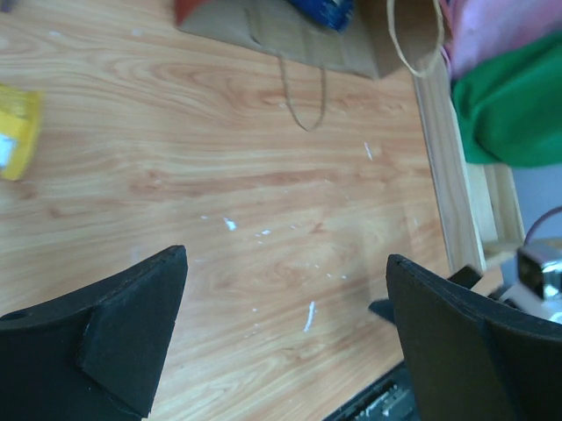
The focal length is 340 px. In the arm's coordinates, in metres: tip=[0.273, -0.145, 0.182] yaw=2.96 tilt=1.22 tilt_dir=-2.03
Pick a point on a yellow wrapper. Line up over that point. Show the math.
Yellow wrapper: pixel (20, 105)
Going straight down, the gripper lands at: (157, 275)
Gap right in the image ≈ -0.111 m
Gap up in the image ≈ 0.102 m
Image right, in the arm's axes = (cos(yaw), sin(yaw)) = (cos(2.96), sin(2.96)) = (-0.984, 0.181)
Image up, in the arm's axes = (-sin(yaw), cos(yaw)) = (-0.181, -0.984)
Move = gap right * image right + gap up * image up = -0.111 * (-0.984, 0.181) + 0.102 * (-0.181, -0.984) = (0.091, -0.120) m
Target = tip + move = (0.273, -0.145) + (0.091, -0.120) = (0.364, -0.265) m
Distance to move = sqrt(0.091^2 + (-0.120)^2) = 0.151 m
Lined up to begin with (within 0.02 m)? 0.151 >= 0.02, so no
